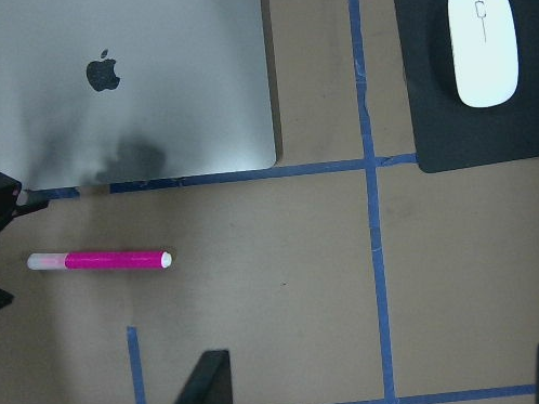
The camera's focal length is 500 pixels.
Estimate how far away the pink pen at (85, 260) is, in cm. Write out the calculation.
Actual size: about 13.9 cm
Endpoints: (27, 262), (171, 259)
Apparent size = sqrt((171 - 27)^2 + (262 - 259)^2) = 144 px
Distance = focal length * actual size / apparent size = 500 * 13.9 / 144 = 48.3 cm
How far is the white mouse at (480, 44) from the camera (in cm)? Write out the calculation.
Actual size: about 5.7 cm
Endpoints: (452, 48), (515, 40)
Apparent size = sqrt((515 - 452)^2 + (48 - 40)^2) = 64 px
Distance = focal length * actual size / apparent size = 500 * 5.7 / 64 = 44.5 cm
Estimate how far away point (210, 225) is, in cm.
48.7
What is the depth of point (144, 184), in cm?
48.3
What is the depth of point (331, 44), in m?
0.476
